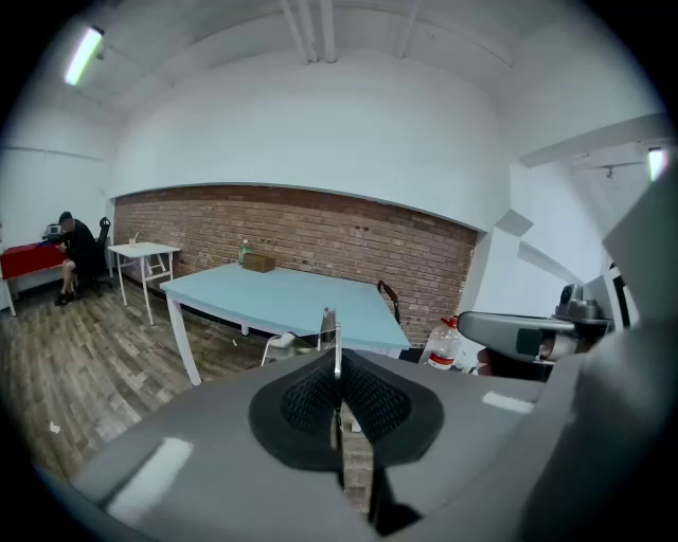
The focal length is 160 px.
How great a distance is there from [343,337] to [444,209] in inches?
46.94

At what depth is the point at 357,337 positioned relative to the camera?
55.5cm

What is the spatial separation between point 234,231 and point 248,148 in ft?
2.377

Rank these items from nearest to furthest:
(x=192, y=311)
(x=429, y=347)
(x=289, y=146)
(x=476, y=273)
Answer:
(x=289, y=146) → (x=429, y=347) → (x=476, y=273) → (x=192, y=311)

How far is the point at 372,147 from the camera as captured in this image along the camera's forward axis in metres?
0.992

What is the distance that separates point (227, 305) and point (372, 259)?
1.050 meters

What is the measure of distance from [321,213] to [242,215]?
0.723 metres

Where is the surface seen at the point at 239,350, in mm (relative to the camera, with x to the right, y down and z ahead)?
(-883, 710, 1197)

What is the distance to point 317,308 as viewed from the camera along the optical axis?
73.1 cm

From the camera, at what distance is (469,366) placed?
1.151 m

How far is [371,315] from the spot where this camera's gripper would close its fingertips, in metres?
0.671

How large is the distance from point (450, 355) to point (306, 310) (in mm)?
1093

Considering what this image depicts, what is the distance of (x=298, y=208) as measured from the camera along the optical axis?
1.228 meters

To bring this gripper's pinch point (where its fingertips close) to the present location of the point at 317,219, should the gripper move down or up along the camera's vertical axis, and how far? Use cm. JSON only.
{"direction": "up", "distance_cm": 46.8}

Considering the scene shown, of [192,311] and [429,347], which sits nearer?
[429,347]

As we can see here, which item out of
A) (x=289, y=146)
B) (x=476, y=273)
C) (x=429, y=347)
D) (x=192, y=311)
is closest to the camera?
(x=289, y=146)

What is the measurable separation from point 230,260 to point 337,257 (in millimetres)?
1012

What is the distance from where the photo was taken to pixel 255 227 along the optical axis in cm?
126.7

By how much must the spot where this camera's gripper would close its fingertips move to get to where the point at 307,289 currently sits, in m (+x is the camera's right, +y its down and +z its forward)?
(-0.200, 0.058, 0.838)

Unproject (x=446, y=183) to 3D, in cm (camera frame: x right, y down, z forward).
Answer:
(83.7, -68.7, 102.2)

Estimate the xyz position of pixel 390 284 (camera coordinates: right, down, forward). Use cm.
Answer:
(43.3, 11.3, 132.3)

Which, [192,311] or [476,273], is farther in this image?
[192,311]

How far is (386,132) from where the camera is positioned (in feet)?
3.150

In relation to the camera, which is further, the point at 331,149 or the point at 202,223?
the point at 202,223

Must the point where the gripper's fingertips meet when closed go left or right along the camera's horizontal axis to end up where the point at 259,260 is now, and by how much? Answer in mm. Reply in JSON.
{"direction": "left", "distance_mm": 577}

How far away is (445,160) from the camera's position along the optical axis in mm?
981

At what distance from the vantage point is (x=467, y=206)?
104.9 centimetres
